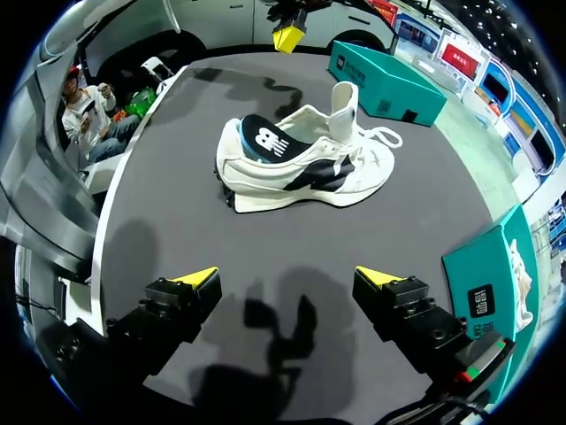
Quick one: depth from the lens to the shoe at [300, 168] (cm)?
21.2
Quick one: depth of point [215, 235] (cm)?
25.1
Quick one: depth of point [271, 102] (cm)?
43.1
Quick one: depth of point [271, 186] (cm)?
23.2
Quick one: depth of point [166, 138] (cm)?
35.0
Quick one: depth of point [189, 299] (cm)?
6.8
